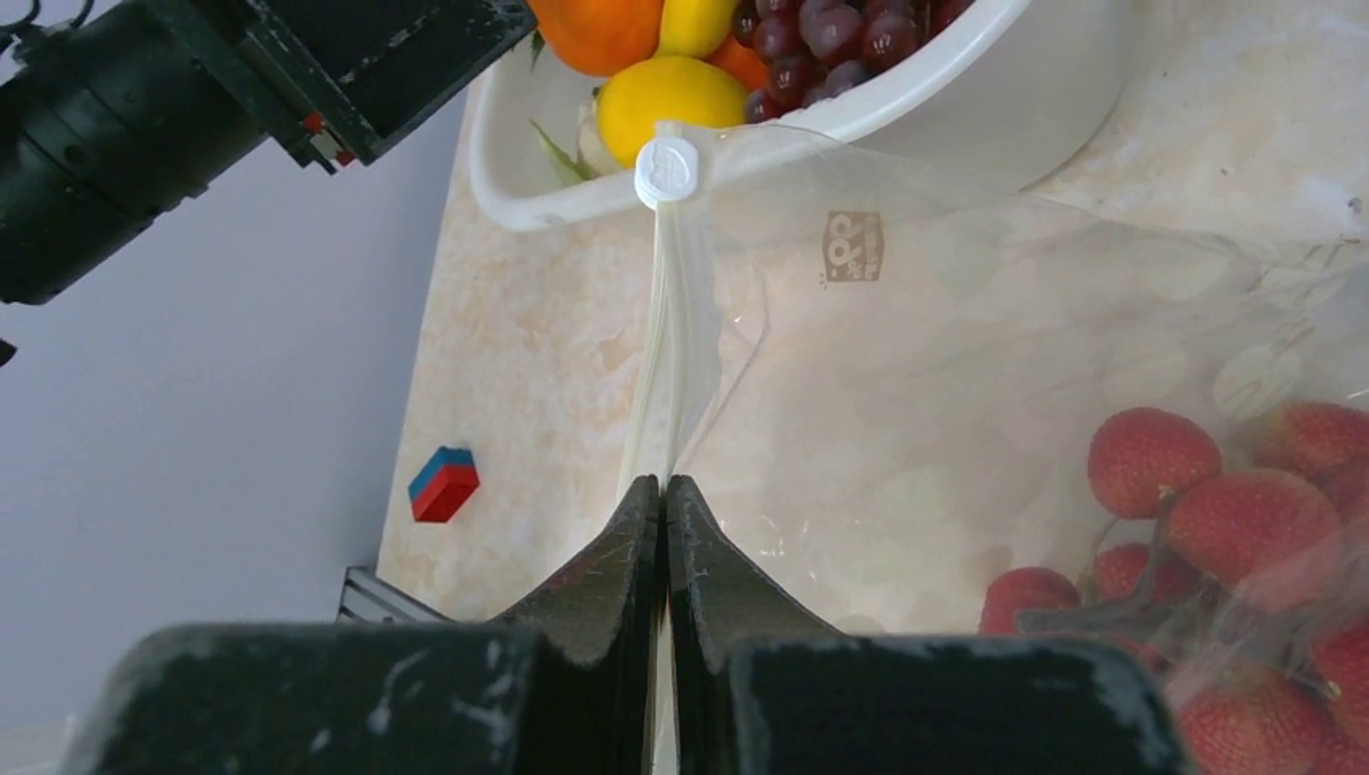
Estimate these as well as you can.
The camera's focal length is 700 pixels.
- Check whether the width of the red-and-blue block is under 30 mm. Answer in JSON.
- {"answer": false}
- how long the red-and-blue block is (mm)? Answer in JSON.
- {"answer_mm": 78}
